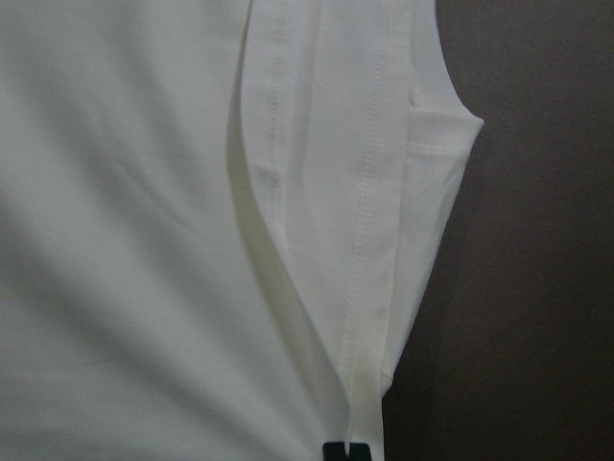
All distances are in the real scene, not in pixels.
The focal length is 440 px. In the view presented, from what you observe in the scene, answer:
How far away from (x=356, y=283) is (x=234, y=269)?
54 millimetres

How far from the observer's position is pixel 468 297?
0.662 feet

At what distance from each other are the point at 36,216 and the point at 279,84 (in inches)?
5.10

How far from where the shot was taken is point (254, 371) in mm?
183

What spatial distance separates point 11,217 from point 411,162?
183mm

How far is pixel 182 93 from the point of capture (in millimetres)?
222

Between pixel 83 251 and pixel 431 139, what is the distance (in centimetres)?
16.6

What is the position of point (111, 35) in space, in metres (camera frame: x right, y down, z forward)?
(-0.102, -0.101, 0.230)

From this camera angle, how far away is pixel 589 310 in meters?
0.201

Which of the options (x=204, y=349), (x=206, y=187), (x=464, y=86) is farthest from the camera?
(x=464, y=86)

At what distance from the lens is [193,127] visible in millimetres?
217

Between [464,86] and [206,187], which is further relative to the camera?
[464,86]

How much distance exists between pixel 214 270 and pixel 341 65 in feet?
0.404

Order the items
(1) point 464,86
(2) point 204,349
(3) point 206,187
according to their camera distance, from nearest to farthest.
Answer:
(2) point 204,349 < (3) point 206,187 < (1) point 464,86

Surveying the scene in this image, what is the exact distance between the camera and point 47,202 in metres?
0.199

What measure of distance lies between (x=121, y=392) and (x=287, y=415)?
0.069 meters

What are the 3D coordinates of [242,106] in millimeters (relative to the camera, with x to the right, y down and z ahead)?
(-33, -62, 223)

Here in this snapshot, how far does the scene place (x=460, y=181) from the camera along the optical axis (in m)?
0.213

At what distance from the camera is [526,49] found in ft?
0.792

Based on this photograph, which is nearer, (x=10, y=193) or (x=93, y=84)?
(x=10, y=193)

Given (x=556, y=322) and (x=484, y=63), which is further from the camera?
(x=484, y=63)

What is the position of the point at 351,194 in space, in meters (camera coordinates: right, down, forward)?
(0.020, -0.016, 0.209)

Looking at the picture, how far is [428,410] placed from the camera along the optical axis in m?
0.188
